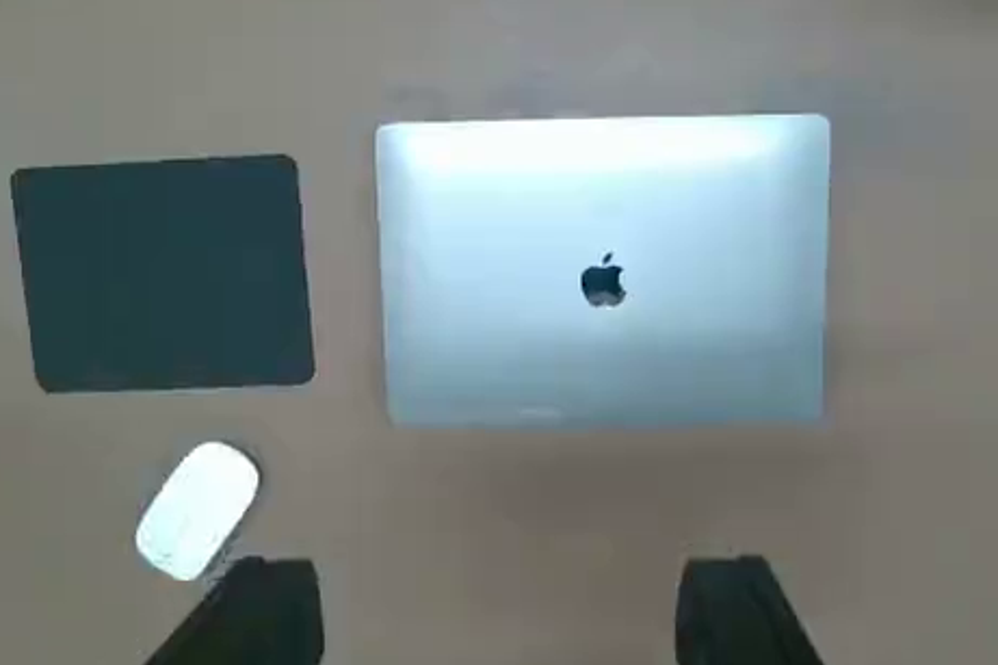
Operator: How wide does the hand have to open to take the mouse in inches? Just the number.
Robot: 2.5
